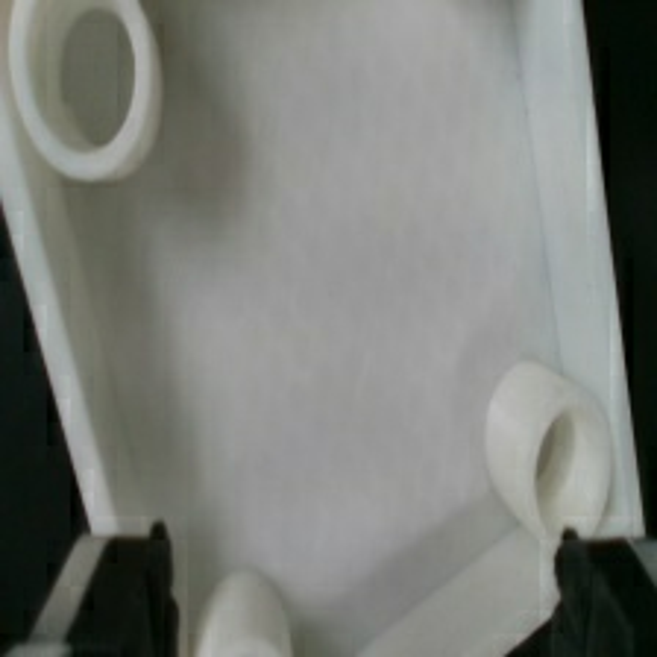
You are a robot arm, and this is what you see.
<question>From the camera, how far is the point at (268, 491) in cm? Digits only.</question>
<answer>16.0</answer>
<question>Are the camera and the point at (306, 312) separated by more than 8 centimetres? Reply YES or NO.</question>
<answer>YES</answer>
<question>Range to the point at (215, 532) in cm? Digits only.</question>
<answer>15.7</answer>
